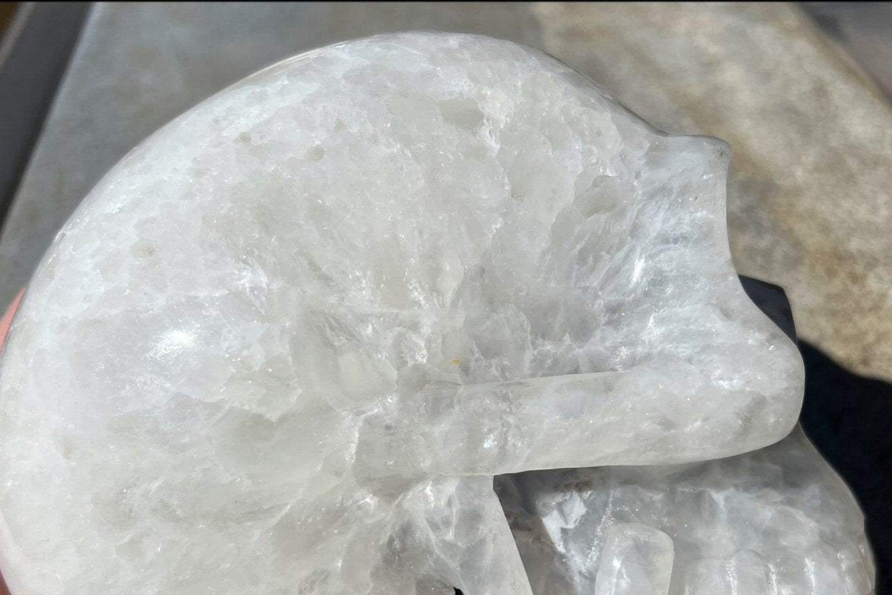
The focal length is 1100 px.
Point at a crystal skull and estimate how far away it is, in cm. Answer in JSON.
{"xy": [358, 376], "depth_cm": 22.4}
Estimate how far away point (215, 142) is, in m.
0.224
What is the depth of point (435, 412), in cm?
22.5
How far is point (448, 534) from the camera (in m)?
0.236
